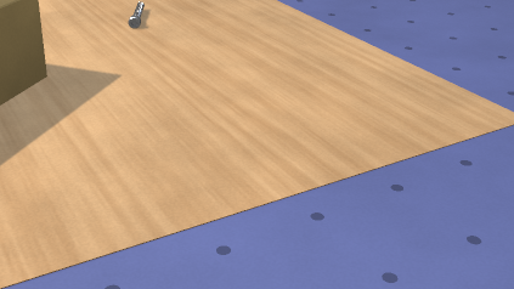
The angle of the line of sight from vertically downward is 61 deg.
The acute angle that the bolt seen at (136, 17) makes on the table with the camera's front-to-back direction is 4 deg.
